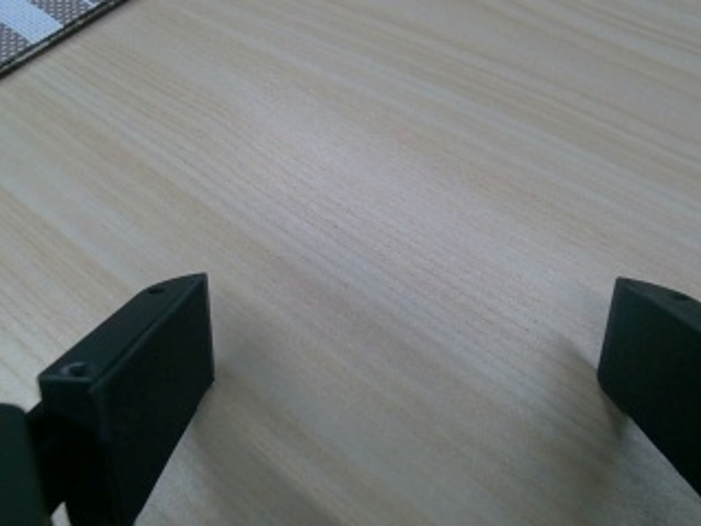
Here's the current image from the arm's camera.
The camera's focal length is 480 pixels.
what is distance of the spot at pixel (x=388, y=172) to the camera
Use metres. 0.128 m
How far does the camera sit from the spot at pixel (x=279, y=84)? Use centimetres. 14.3 cm
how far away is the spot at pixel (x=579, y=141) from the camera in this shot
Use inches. 5.2 in
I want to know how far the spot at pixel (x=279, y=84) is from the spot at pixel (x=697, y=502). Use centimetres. 14.4 cm
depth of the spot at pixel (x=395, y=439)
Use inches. 3.8 in
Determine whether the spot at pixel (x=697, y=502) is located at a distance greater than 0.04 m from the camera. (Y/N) Y
